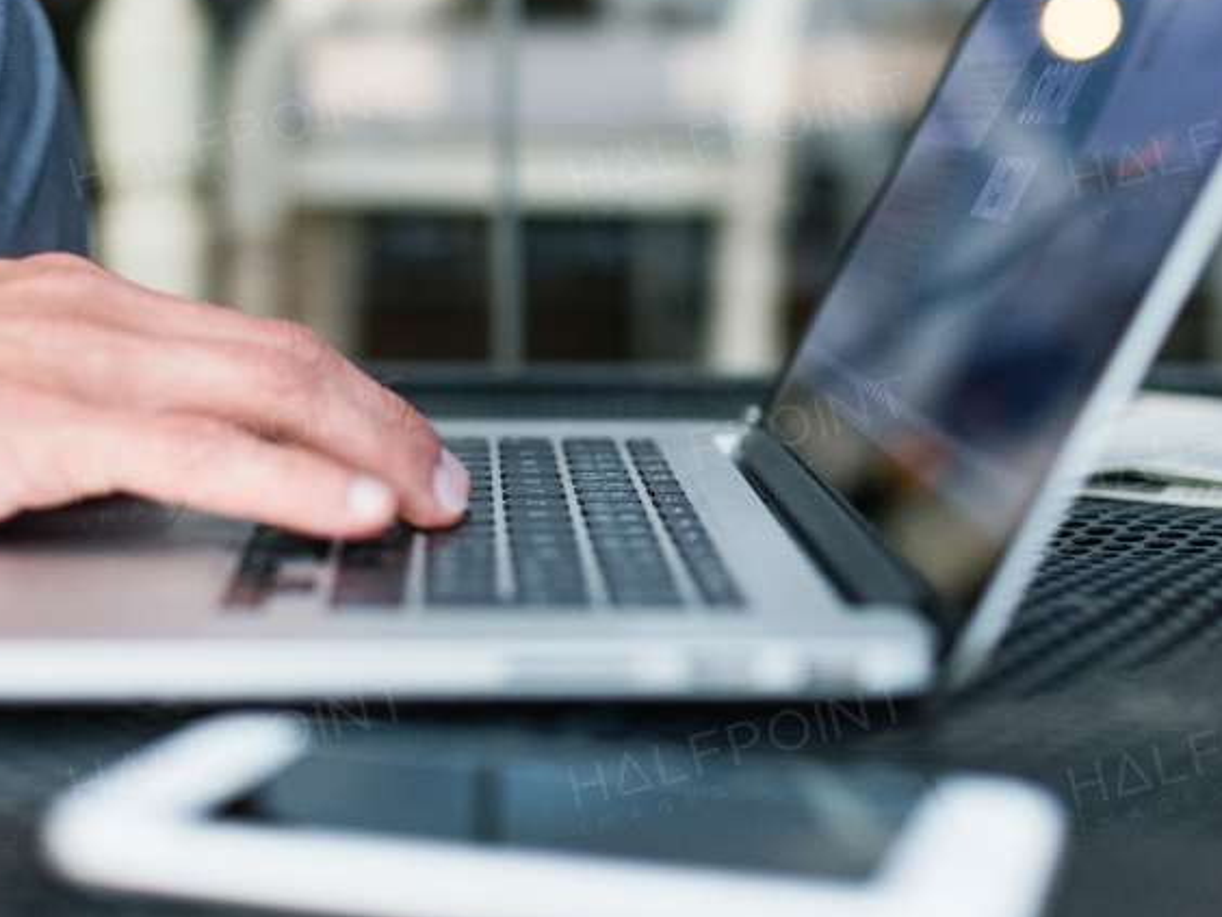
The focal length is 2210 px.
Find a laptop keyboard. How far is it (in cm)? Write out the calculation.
Position in the image: (516, 538)
Endpoints: (239, 571), (700, 521)
Size in the image = √((700 − 239)² + (571 − 521)²) = 464 px
Physical size ≈ 8.9 cm
Depth = focal length × physical size / size in the image = 2210 × 8.9 / 464 = 42.4 cm
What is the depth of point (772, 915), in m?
0.26
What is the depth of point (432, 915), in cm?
26.9
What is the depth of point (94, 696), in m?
0.34
